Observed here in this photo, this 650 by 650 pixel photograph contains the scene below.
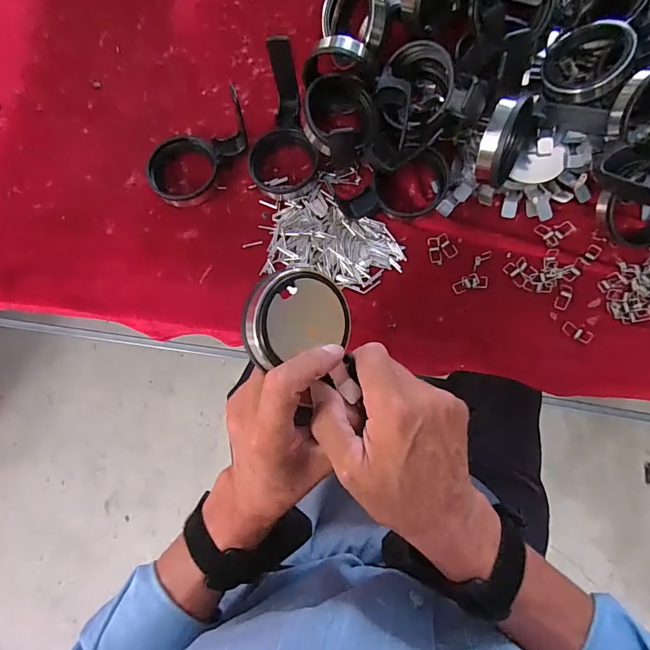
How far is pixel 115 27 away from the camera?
46.3 cm

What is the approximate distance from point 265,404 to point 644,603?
3.682 feet

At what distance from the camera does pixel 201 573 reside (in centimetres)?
29.0

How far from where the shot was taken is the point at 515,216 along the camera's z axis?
38.7 cm

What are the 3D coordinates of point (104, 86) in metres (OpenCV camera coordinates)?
(-0.246, -0.265, 0.452)

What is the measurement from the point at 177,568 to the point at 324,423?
0.537 ft

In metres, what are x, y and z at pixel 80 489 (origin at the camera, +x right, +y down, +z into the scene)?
(-0.639, 0.431, 1.062)

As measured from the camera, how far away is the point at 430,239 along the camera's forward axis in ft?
1.278

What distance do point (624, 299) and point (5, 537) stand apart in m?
1.388

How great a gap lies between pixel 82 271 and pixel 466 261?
1.260ft

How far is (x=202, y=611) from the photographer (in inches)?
11.44

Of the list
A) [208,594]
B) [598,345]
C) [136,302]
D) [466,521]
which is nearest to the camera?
[466,521]

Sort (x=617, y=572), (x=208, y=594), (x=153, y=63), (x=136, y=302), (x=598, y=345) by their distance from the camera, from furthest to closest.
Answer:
1. (x=617, y=572)
2. (x=153, y=63)
3. (x=136, y=302)
4. (x=598, y=345)
5. (x=208, y=594)

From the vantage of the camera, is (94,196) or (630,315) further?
(94,196)

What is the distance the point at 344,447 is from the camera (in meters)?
0.252

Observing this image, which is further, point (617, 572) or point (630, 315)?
point (617, 572)

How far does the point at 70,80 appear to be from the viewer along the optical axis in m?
0.457

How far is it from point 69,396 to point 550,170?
1.207 metres

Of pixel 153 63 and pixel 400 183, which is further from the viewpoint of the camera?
pixel 153 63

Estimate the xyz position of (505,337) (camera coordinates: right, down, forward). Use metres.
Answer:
(0.165, 0.011, 0.373)

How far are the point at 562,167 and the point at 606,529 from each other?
3.076 feet

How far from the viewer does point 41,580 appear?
1019mm

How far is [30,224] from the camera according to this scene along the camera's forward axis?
0.429 meters
